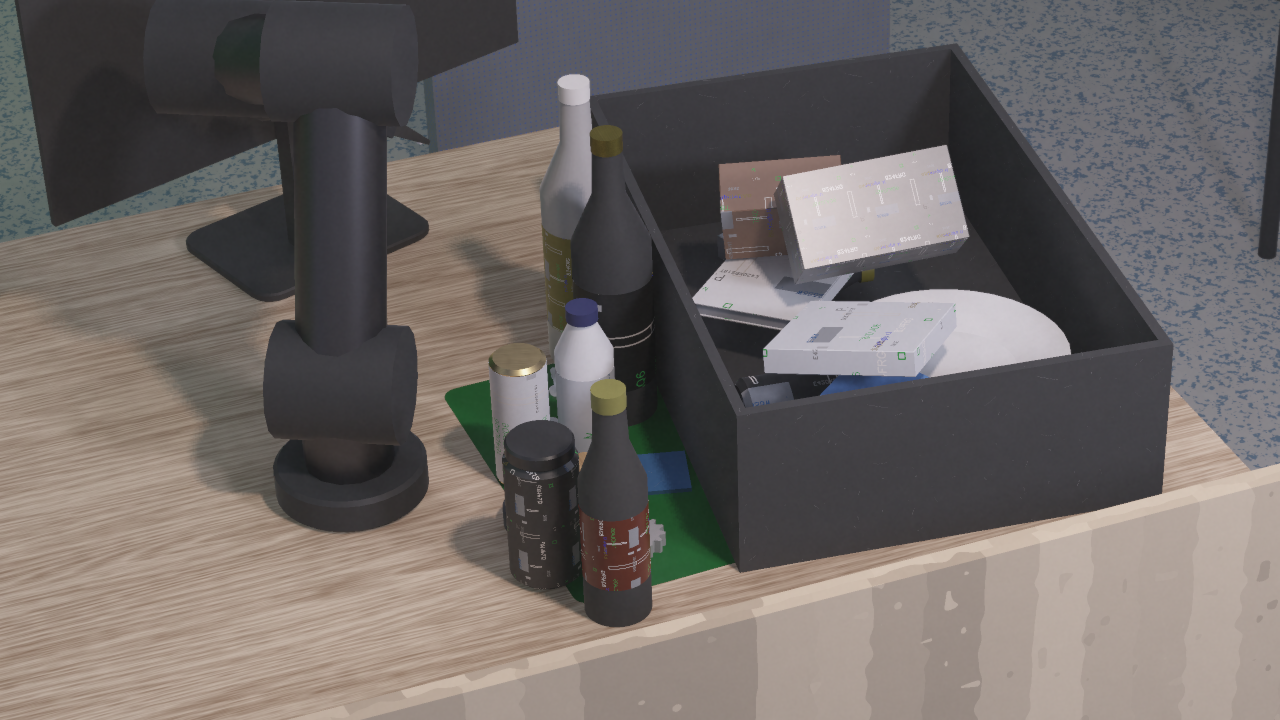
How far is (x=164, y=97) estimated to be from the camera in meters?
2.740

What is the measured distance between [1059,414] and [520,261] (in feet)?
2.293

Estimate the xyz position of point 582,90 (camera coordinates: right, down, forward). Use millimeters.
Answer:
(-54, -253, 2806)

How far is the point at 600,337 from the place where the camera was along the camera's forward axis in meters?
2.758

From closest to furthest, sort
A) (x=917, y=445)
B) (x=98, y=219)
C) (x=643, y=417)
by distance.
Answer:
(x=917, y=445)
(x=643, y=417)
(x=98, y=219)

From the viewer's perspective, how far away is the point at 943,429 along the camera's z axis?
2.637 meters

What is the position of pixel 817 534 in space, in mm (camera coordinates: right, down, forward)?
(158, 156, 2667)

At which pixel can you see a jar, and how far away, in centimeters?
(542, 504), 259.9 centimeters

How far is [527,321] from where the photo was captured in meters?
3.028

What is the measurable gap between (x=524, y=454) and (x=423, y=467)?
0.210 meters

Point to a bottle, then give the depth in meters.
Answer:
(580,368), 2.754 meters

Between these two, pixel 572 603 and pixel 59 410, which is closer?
pixel 572 603

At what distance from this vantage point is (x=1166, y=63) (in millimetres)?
5072

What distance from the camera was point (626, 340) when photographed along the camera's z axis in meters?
2.812

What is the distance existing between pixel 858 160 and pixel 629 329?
475mm

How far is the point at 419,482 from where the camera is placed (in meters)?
2.759

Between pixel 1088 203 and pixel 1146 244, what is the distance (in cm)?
14.7

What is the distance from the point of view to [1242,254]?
4.554 meters

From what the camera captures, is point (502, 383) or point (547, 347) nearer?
point (502, 383)
